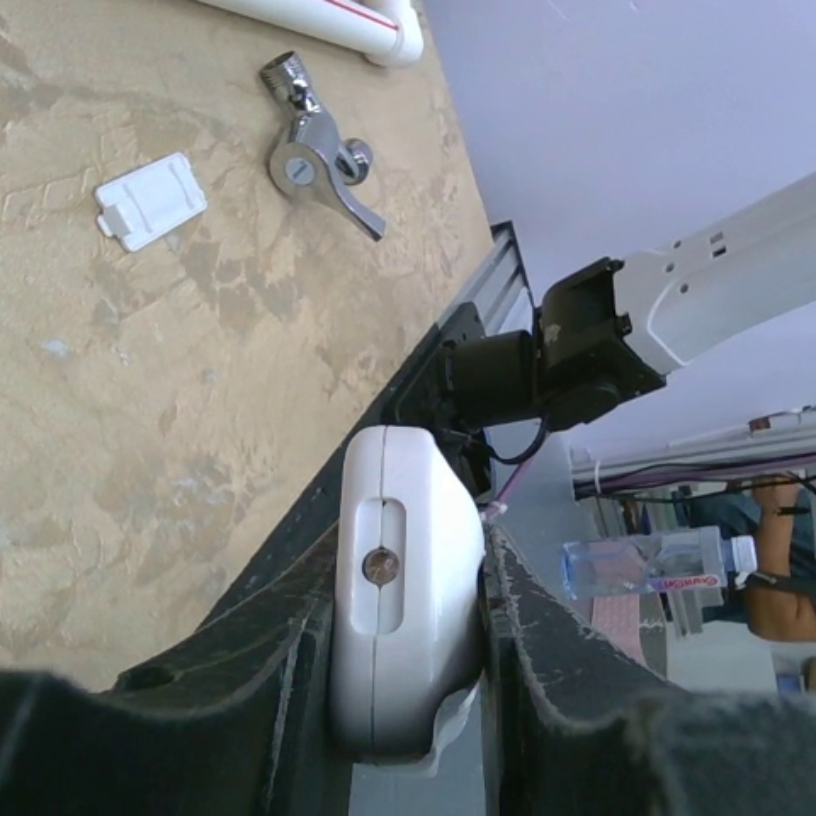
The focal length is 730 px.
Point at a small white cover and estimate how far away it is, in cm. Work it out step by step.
Pixel: (150, 199)
Edge pixels: (133, 171), (164, 233)
Size in the image = √((164 − 133)² + (233 − 171)²) = 69 px
True size ≈ 2.4 cm
Depth = focal length × true size ÷ size in the image = 730 × 2.4 ÷ 69 = 25.4 cm
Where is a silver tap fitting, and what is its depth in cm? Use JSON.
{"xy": [315, 150], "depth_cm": 34.8}
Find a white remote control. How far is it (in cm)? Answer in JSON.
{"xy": [402, 585], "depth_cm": 9.8}
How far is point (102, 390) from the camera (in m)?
0.24
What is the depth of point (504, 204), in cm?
75.1
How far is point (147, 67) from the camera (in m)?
0.28
